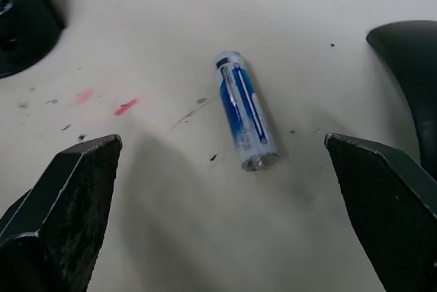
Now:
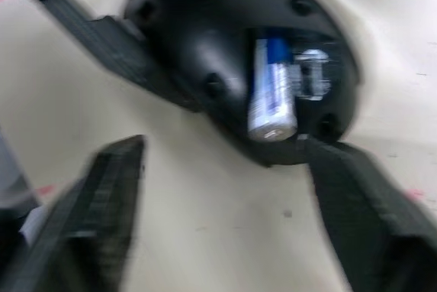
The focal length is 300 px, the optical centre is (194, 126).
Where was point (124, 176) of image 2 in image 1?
on the gripper
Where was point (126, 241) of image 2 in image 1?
on the gripper
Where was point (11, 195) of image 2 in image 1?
out of view
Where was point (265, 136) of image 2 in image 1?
moved
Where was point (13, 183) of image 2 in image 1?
out of view
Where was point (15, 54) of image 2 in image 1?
out of view
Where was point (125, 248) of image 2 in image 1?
on the gripper
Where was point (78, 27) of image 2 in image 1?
out of view
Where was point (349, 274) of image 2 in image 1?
on the gripper
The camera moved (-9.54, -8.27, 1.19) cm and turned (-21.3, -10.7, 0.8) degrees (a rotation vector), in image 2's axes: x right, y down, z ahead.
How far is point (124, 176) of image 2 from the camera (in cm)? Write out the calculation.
In image 1: it moves with the camera, so can't triangulate
Estimated depth ≈ 7.7 cm
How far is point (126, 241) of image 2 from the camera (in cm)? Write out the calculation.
In image 1: it moves with the camera, so can't triangulate
Estimated depth ≈ 7.6 cm
